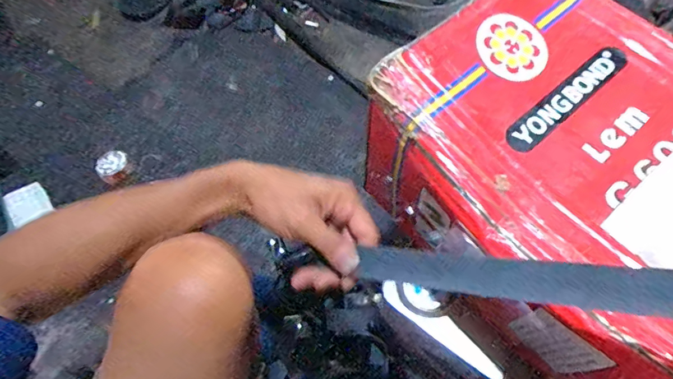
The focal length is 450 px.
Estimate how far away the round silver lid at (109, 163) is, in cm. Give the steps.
Edge pixels: (95, 170), (127, 154)
Physical span: about 5.9 cm
Apparent span = sqrt((127 - 95)^2 + (170 - 154)^2) = 36 px
Distance from the camera = focal length * physical span / apparent span = 450 * 5.9 / 36 = 73.8 cm
